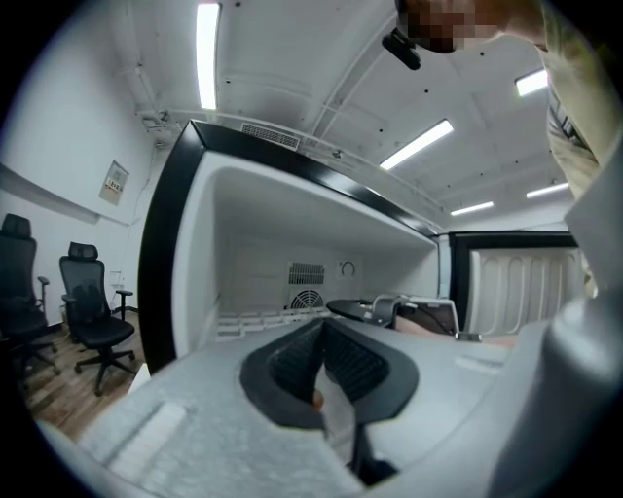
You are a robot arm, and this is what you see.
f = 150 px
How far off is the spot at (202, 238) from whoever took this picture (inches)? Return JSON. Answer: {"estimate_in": 3.3}
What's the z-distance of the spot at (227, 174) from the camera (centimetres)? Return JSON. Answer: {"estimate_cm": 8.0}
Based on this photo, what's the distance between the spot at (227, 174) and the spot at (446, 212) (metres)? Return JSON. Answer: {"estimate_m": 6.498}
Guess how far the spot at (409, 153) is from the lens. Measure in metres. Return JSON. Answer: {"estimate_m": 1.687}
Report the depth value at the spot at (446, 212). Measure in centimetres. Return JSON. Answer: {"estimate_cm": 422.7}
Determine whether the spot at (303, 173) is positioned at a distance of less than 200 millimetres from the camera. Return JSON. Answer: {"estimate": true}
